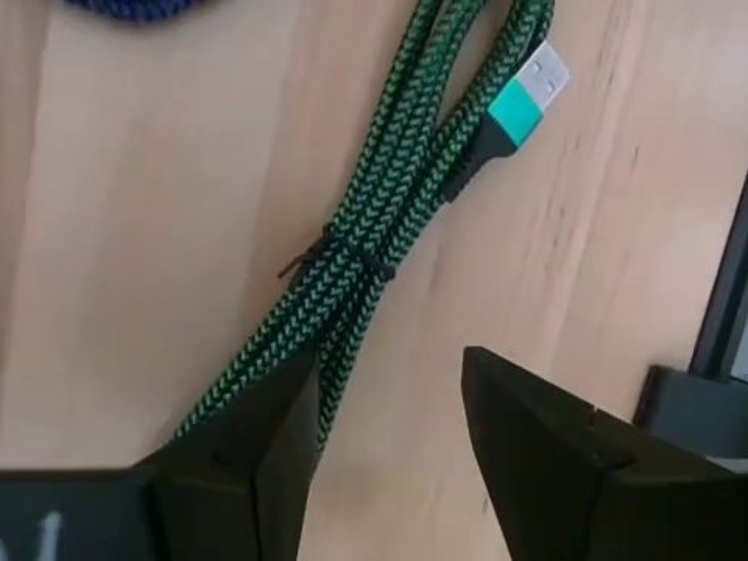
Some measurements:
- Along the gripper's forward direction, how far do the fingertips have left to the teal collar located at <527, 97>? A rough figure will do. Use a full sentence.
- Depth-wise, along the approach, the teal collar located at <527, 97> lies in front of the fingers by 0.04m.
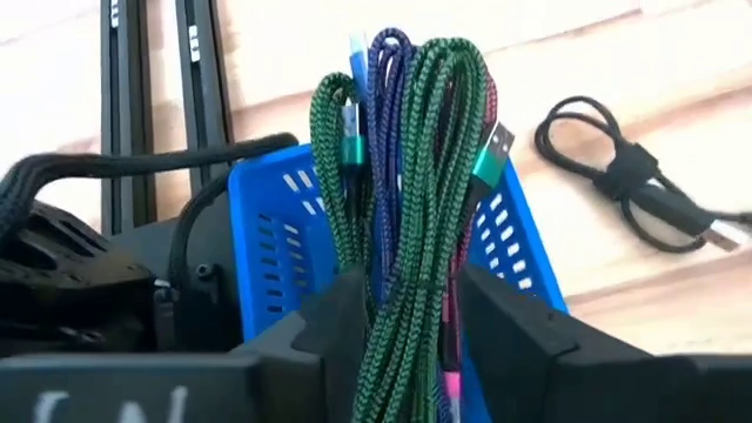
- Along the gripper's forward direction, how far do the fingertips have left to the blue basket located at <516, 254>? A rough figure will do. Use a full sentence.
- Depth-wise, along the approach, the blue basket located at <516, 254> lies in front of the fingers by 0.04m.
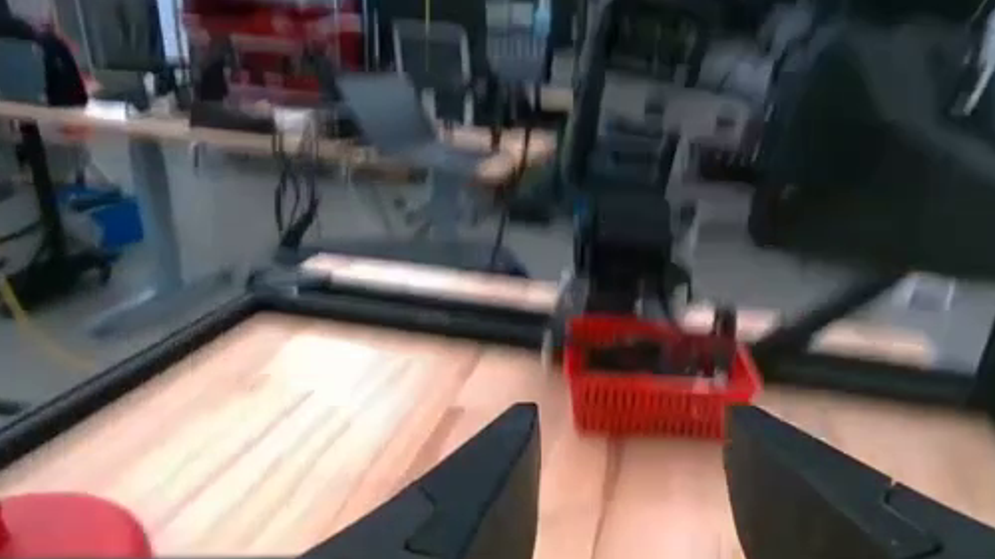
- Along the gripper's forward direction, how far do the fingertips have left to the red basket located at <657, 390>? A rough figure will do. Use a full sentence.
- Depth-wise, along the approach, the red basket located at <657, 390> lies in front of the fingers by 0.35m.
